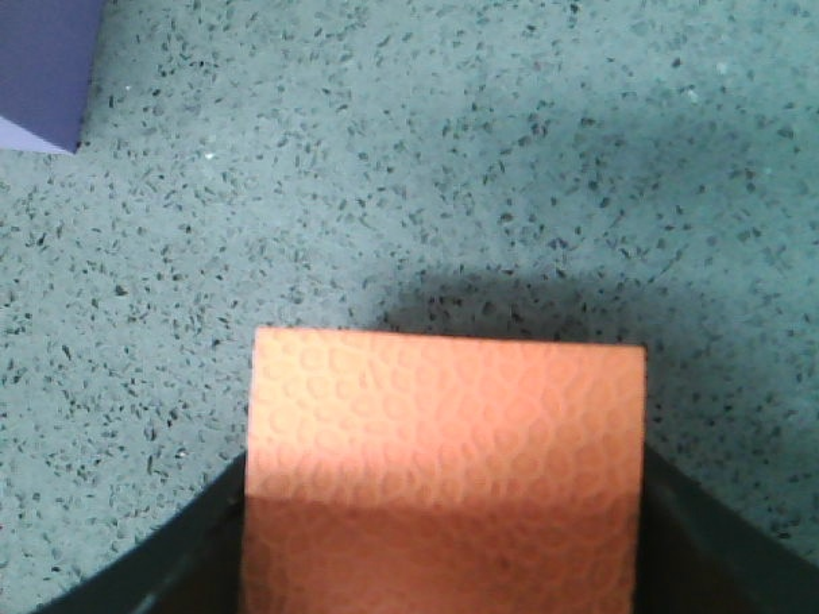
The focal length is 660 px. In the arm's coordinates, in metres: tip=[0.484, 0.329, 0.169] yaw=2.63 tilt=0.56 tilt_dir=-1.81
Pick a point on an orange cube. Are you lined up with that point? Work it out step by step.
Orange cube: at (444, 493)
Going straight down, the gripper lands at: (444, 490)
Error right in the image ≈ 0.004 m
Error up in the image ≈ 0.002 m
Image right, in the arm's axes = (cos(yaw), sin(yaw)) = (cos(2.63), sin(2.63)) = (-0.872, 0.490)
Image up, in the arm's axes = (-sin(yaw), cos(yaw)) = (-0.490, -0.872)
Move = error right × image right + error up × image up = 0.004 × (-0.872, 0.490) + 0.002 × (-0.490, -0.872) = (-0.004, 0.000) m
Goal = tip + move = (0.484, 0.329) + (-0.004, 0.000) = (0.480, 0.329) m
Length of the move = √((-0.004)² + 0.000²) = 0.004 m
Lined up (within 0.02 m)? 0.004 < 0.02, so yes
